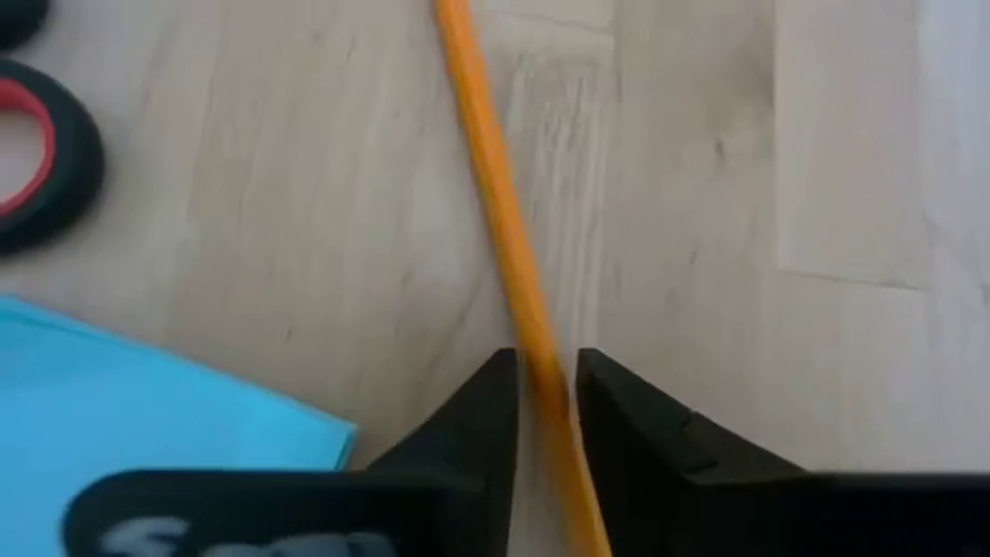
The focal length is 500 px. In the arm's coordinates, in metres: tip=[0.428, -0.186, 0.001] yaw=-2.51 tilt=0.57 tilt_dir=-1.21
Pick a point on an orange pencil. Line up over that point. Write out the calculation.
Orange pencil: pixel (503, 246)
Spot straight below the gripper: (545, 366)
Gap right in the image ≈ -0.009 m
Gap up in the image ≈ 0.026 m
Image right, in the arm's axes = (cos(yaw), sin(yaw)) = (cos(-2.51), sin(-2.51)) = (-0.807, -0.590)
Image up, in the arm's axes = (-sin(yaw), cos(yaw)) = (0.590, -0.807)
Move = gap right · image right + gap up · image up = -0.009 · (-0.807, -0.590) + 0.026 · (0.590, -0.807) = (0.023, -0.016) m
New position = tip + move = (0.428, -0.186) + (0.023, -0.016) = (0.451, -0.202) m
Distance to move = √(0.023² + (-0.016)²) = 0.028 m
Lined up before moving (within 0.02 m)? 0.028 ≥ 0.02, so no
